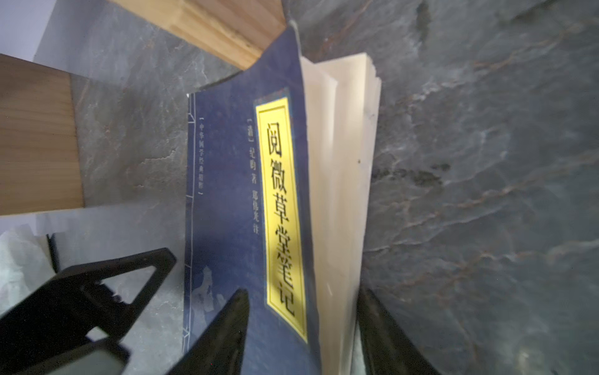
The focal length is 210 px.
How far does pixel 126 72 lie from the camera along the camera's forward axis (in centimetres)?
22.1

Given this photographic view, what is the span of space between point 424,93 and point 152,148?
0.724 ft

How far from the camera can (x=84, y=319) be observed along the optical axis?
0.157 metres

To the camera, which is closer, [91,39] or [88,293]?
[88,293]

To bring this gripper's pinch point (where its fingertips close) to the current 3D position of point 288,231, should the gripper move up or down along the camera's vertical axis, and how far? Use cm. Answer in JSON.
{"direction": "up", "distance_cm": 3.1}

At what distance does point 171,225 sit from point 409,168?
191mm

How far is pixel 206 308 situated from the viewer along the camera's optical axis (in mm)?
146

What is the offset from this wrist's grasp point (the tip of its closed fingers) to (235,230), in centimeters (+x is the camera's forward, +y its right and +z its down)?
(2.7, -3.8, -2.4)

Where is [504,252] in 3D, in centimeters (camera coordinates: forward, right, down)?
(7.1, 6.9, 2.3)

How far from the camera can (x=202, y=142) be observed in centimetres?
13.9

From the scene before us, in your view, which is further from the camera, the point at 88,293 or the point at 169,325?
the point at 169,325

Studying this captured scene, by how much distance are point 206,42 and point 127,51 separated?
0.215 metres

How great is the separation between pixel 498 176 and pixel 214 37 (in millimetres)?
111

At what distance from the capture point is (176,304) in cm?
18.4

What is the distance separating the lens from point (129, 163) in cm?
22.3

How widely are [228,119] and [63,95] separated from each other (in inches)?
15.22

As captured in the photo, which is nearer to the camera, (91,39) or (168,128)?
(168,128)

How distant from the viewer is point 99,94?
0.868 ft

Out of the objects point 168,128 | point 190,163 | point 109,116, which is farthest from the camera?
point 109,116

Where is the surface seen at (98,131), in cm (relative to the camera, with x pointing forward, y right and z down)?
(27.0, -26.4, -6.0)

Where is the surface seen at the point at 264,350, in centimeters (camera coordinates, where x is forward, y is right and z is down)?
(11.2, -2.0, 8.5)

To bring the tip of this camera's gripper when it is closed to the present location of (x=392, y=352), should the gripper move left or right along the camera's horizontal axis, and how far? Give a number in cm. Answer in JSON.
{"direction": "right", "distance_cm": 2.7}

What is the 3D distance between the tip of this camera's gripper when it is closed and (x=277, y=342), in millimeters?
29

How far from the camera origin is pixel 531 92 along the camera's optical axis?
0.219 feet

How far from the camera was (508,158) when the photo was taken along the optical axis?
7.0 cm

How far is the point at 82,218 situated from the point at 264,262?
1.245 feet

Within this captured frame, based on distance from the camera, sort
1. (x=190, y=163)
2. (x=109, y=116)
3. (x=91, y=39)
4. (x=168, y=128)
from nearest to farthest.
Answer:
(x=190, y=163) < (x=168, y=128) < (x=109, y=116) < (x=91, y=39)
